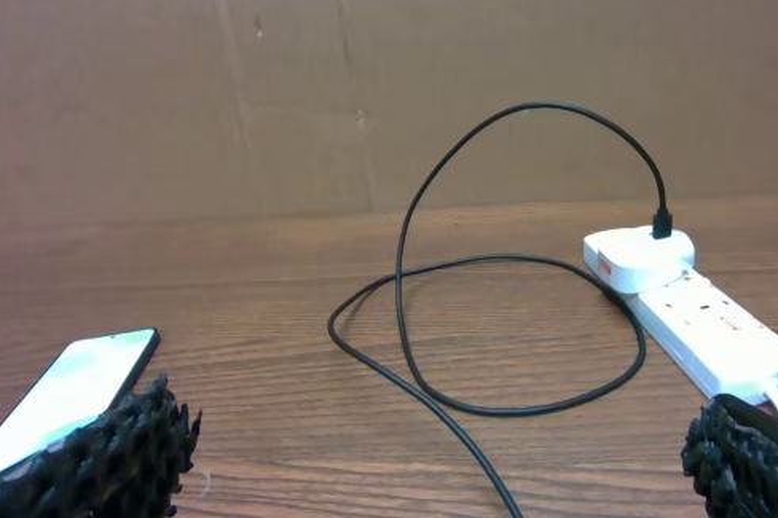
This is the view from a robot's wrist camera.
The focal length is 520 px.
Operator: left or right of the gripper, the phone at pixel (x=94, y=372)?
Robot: left
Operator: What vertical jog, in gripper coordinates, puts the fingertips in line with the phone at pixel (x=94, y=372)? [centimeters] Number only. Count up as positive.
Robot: -19
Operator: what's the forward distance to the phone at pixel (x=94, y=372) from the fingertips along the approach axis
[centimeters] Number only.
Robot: 24
